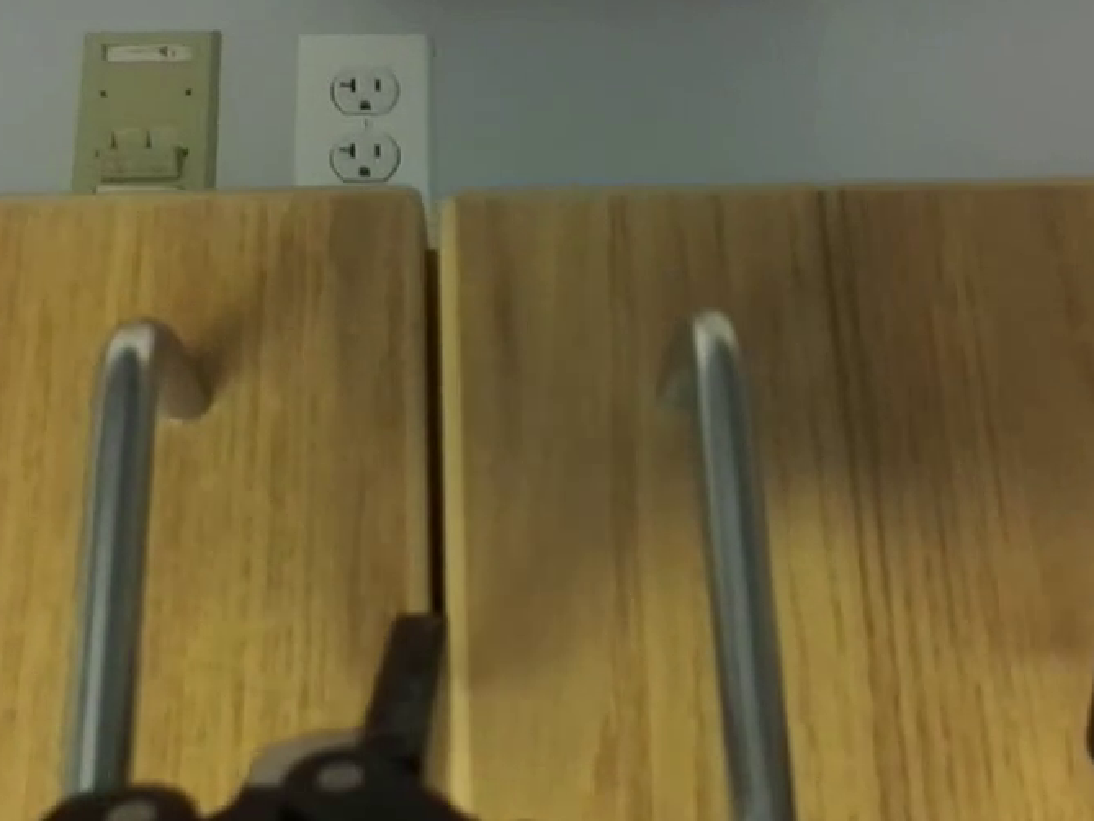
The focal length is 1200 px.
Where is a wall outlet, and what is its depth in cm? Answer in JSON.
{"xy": [363, 72], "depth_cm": 62.2}
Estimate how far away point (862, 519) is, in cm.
18.1
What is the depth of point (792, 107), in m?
0.624
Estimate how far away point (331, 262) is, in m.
0.190
